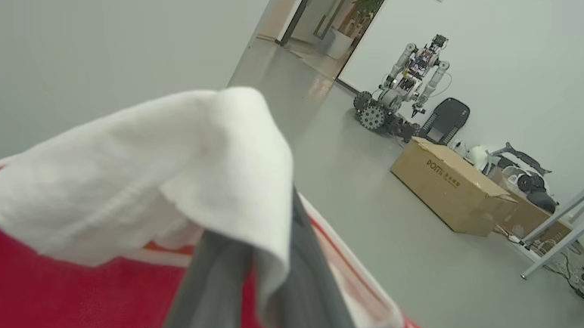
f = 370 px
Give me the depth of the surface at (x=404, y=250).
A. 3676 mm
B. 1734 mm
B
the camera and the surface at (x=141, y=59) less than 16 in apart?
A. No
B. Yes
A
